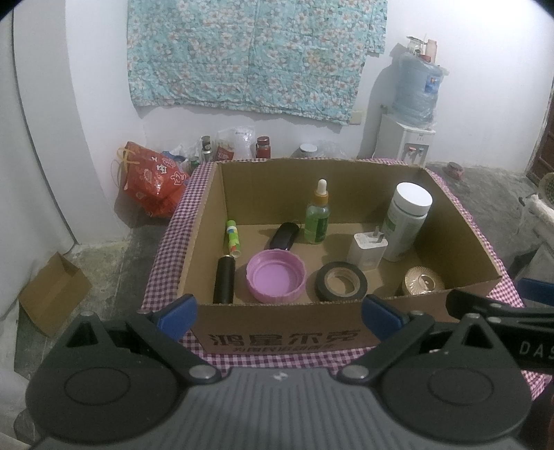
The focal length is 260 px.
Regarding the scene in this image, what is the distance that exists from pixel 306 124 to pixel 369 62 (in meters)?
0.563

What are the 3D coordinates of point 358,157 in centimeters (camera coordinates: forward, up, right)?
(163.3, 54.4, 54.0)

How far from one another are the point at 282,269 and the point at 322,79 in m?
1.301

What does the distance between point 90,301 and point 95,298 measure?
28 mm

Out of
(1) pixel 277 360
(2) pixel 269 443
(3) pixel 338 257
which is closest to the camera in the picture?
(2) pixel 269 443

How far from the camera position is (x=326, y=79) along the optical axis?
4.062ft

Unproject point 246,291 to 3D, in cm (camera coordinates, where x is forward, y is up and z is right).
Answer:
(33.6, -7.0, -4.2)

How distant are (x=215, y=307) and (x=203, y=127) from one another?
4.542 ft

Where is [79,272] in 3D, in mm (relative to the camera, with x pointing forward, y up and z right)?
(807, -137, -800)

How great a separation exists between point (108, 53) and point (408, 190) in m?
1.260

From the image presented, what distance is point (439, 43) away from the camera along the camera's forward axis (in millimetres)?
1050

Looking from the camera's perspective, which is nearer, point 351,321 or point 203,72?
point 351,321

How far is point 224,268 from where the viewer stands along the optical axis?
0.345m

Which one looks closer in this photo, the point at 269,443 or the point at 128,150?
the point at 269,443

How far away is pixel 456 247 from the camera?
280mm

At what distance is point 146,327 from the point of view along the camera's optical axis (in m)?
0.080

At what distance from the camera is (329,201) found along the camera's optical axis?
40.0cm

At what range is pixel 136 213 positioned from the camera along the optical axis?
116.1 cm

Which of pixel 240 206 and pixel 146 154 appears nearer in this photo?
pixel 240 206

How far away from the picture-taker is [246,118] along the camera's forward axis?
1357 millimetres

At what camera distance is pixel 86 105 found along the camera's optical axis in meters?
0.669

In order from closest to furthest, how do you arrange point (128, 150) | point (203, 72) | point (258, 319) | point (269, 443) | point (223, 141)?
point (269, 443)
point (258, 319)
point (128, 150)
point (203, 72)
point (223, 141)

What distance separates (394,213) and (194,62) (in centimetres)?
128.4
